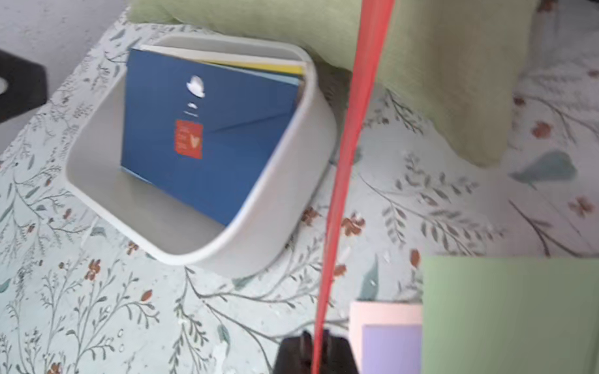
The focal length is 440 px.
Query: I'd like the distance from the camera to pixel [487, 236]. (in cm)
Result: 25.1 centimetres.
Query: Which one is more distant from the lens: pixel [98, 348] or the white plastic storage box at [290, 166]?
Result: Pixel [98, 348].
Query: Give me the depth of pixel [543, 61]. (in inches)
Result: 10.9 inches.
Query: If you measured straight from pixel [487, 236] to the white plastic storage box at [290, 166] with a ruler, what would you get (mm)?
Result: 121 millimetres.
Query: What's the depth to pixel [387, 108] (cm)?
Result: 32.5 centimetres.
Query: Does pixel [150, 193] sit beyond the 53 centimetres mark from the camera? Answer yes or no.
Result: No.
